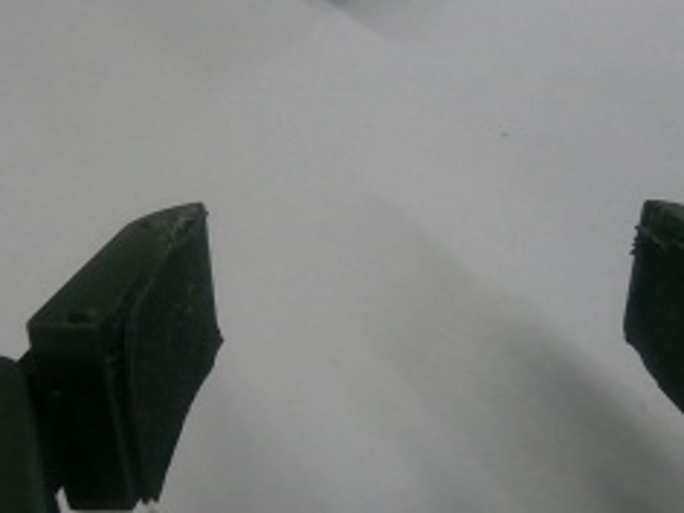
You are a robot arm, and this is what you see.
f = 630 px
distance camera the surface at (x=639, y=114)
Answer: Approximately 6.0in
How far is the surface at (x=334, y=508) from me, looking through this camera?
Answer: Approximately 5.0in
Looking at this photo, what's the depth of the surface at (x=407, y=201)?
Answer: Approximately 6.3in
